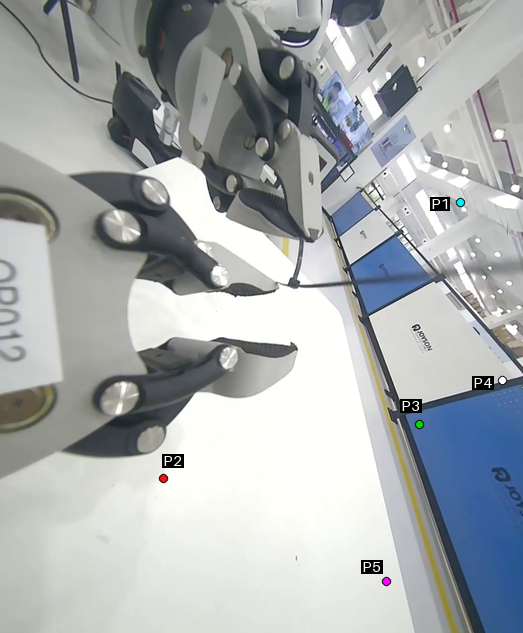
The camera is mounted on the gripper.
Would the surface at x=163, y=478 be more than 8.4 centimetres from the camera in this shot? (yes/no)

Yes

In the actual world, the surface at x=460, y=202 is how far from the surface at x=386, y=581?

Around 684 centimetres

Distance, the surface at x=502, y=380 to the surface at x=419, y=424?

Around 73 centimetres

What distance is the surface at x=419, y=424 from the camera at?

Around 203 centimetres

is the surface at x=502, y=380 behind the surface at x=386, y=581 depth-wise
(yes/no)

Yes

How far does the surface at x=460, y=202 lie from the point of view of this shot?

Around 494 centimetres

